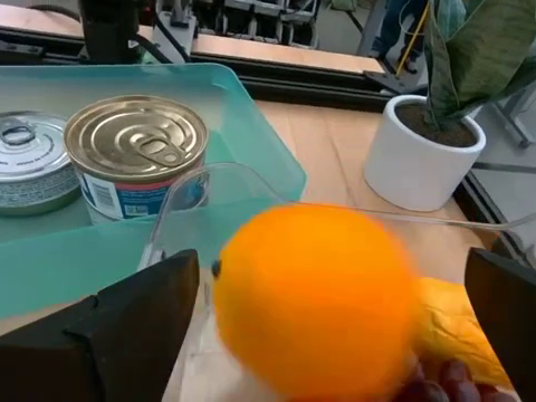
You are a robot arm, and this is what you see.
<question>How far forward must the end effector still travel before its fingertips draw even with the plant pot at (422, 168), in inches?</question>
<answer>8.1 inches</answer>
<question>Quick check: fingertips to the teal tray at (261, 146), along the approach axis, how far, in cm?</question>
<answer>19.7 centimetres</answer>
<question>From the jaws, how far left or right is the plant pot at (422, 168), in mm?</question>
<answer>Right: 97 millimetres</answer>
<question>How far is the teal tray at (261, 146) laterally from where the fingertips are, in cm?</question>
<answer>Left: 3.9 centimetres</answer>
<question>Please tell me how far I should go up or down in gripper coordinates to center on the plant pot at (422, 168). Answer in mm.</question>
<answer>Down: 25 millimetres</answer>
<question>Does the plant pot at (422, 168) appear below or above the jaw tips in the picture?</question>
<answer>Above</answer>
